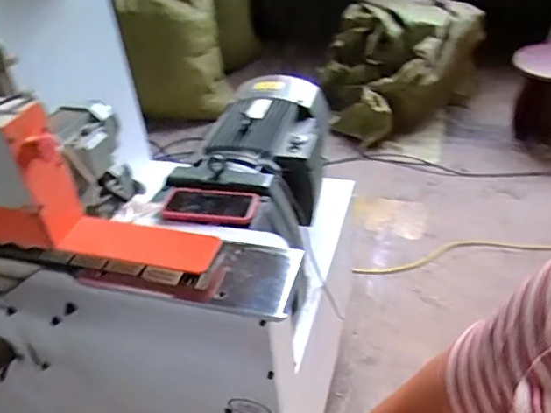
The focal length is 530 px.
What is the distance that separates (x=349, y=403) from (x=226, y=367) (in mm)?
934

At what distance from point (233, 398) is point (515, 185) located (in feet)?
6.692

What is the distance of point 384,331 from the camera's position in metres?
2.073

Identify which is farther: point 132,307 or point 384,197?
point 384,197

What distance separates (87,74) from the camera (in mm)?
1650

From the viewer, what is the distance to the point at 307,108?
4.667ft

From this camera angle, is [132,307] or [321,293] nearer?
[132,307]

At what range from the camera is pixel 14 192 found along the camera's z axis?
0.806 m

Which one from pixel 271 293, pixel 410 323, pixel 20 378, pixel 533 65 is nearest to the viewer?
pixel 271 293

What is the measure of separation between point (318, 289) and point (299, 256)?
428mm

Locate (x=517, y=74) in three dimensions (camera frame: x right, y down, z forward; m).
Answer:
(1.168, -0.638, 2.604)

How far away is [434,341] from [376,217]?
710 mm

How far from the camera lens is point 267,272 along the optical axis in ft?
2.704

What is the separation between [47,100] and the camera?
1.702m

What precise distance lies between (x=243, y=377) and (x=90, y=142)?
52.3 cm

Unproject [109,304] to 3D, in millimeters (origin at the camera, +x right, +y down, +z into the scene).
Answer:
(-283, 167, 885)

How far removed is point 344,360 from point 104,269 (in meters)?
1.180

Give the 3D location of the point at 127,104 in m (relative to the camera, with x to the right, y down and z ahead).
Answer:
(-0.517, -0.357, 1.815)

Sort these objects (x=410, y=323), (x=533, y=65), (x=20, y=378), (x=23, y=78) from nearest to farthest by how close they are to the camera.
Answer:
(x=20, y=378) → (x=23, y=78) → (x=410, y=323) → (x=533, y=65)

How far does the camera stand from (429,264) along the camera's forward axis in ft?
7.446

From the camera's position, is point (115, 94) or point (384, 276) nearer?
point (115, 94)

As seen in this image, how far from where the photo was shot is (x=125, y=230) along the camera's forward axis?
0.874 metres

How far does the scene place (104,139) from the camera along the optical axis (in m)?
1.006
